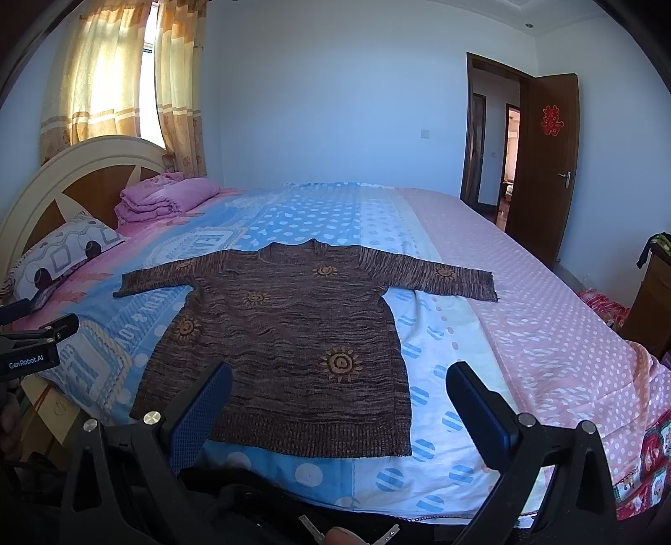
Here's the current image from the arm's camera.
Query: distance camera the sweater @ x=289, y=344
Result: 36.0 cm
Query: Is the gap between the camera and the spot at pixel x=276, y=420 smaller than 10 cm?
Result: no
Query: distance from camera to the spot at pixel x=557, y=259?
Result: 176.5 cm
Query: depth of the spot at pixel x=297, y=205
Result: 103.7 cm
